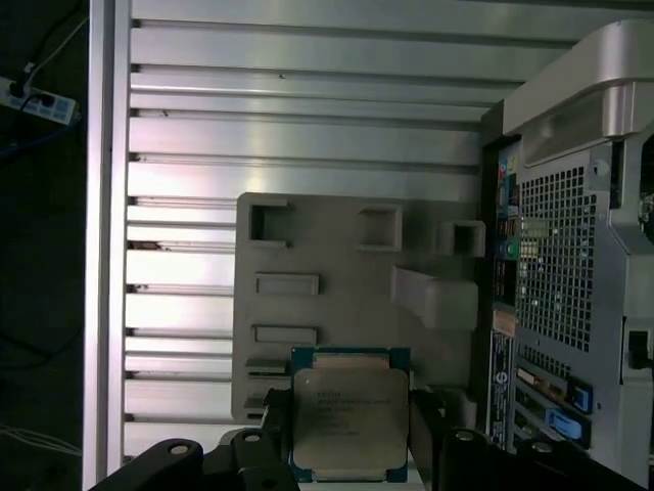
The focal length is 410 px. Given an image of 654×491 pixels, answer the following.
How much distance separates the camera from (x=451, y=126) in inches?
14.37

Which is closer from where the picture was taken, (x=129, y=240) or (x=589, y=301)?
(x=589, y=301)

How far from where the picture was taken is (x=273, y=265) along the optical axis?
35.7 centimetres

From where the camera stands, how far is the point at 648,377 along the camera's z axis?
20.6 cm

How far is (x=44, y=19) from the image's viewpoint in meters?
1.113

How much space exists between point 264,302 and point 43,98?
112.5cm

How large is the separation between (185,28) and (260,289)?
0.789ft

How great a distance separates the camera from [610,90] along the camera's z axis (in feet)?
0.691

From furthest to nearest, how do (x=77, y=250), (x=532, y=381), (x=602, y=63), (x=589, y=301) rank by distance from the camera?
1. (x=77, y=250)
2. (x=532, y=381)
3. (x=589, y=301)
4. (x=602, y=63)

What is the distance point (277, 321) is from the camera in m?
0.358

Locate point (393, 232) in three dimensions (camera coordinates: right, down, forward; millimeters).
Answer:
(54, -14, 329)

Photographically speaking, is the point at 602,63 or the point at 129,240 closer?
the point at 602,63

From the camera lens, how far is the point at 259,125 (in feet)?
1.178

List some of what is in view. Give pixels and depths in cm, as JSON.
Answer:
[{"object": "grey fixture tray", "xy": [338, 277], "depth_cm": 35.9}, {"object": "cpu", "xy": [351, 423], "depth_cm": 14.5}]

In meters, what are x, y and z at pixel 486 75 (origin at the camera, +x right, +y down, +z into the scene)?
(0.145, -0.158, 0.362)

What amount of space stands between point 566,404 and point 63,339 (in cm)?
127.7

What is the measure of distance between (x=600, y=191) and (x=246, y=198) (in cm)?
24.0

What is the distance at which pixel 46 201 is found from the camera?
1114mm
